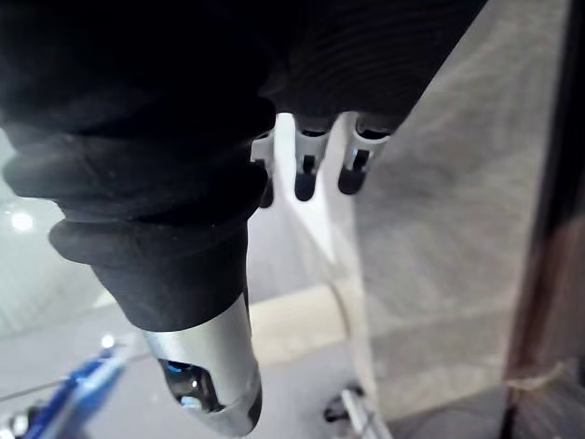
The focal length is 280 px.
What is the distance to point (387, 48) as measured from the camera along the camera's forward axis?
69 mm

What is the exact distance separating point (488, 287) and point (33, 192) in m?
0.342

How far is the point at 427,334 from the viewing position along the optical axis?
0.970 ft

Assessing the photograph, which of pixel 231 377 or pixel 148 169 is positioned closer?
pixel 148 169

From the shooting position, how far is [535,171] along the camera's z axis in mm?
240

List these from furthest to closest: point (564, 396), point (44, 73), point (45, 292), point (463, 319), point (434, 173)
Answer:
point (564, 396)
point (45, 292)
point (463, 319)
point (434, 173)
point (44, 73)

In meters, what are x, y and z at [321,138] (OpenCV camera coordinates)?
(0.014, -0.037, 0.131)

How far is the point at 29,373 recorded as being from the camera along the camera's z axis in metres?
0.883

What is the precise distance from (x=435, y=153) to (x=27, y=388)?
1365 mm

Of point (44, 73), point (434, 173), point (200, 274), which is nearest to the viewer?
point (44, 73)

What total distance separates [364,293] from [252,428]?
0.588 feet

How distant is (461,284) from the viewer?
276 mm

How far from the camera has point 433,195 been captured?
0.763 feet

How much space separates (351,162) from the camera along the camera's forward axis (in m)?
0.138

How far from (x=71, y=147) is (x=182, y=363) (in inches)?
2.42

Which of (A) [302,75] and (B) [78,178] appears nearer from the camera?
(B) [78,178]

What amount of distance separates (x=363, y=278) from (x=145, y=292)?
217 millimetres

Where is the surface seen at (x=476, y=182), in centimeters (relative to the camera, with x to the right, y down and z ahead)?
(14.8, -3.0, 23.4)

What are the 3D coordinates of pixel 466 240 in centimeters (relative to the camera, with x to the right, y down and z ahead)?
(15.4, 1.8, 25.5)

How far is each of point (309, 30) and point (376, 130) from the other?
0.054 m

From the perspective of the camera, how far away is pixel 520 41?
0.649 feet

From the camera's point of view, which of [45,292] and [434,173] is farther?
[45,292]

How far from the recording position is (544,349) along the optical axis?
1.126ft
